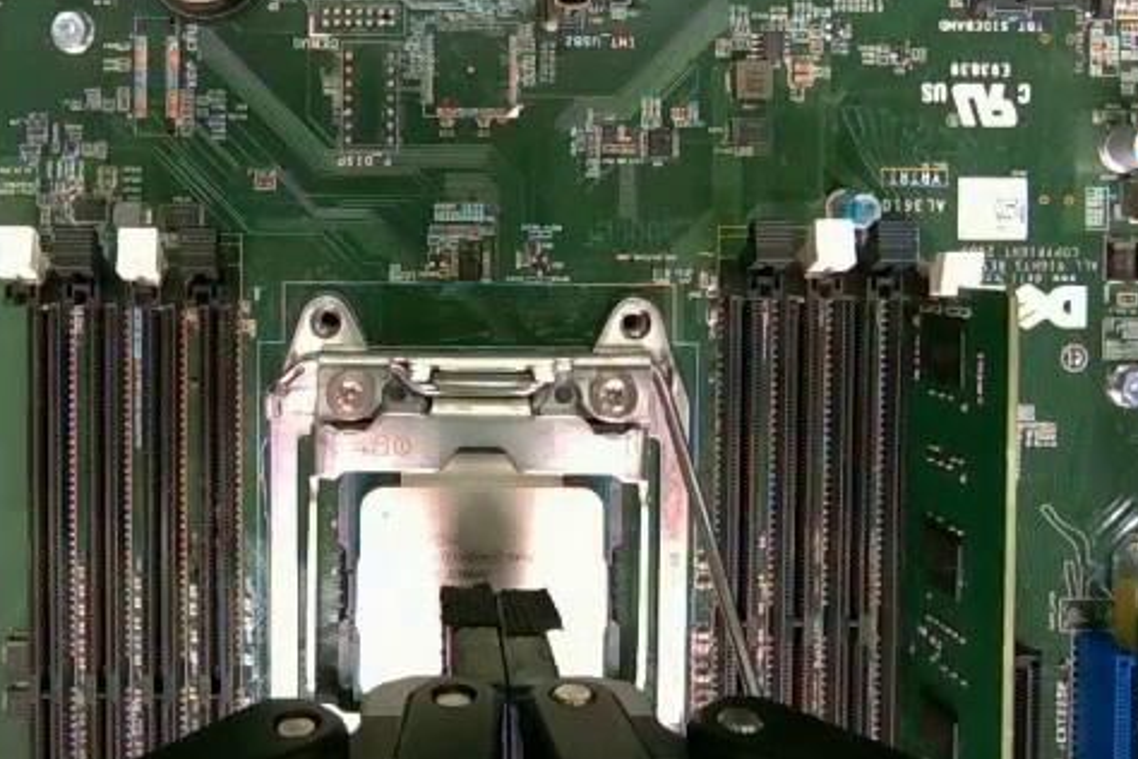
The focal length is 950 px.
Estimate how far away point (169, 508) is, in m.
0.170
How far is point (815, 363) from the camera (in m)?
0.171
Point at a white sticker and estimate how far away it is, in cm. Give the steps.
Pixel: (992, 205)
Edge pixels: (959, 210), (1026, 210)
Size in pixels = 1026 - 959 = 67 px
True size ~ 1.3 cm
Depth = focal length * true size / size in pixels = 950 * 1.3 / 67 = 18.4 cm
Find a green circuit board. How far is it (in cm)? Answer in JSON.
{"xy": [901, 13], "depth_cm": 17.4}
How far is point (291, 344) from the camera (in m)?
0.172
